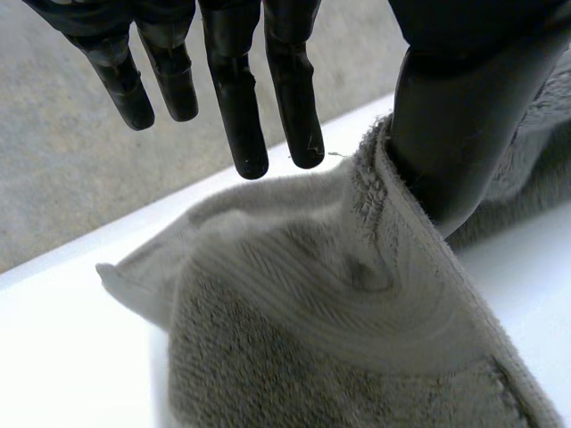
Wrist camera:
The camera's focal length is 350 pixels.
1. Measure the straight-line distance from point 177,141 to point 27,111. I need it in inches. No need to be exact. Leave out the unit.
9
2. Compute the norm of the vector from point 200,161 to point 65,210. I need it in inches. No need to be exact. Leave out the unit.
9
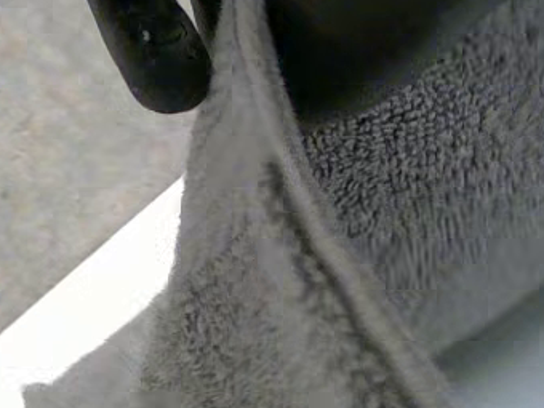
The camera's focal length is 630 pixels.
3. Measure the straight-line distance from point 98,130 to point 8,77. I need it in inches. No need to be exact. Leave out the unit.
4
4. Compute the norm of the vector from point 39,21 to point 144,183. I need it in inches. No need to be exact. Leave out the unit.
8
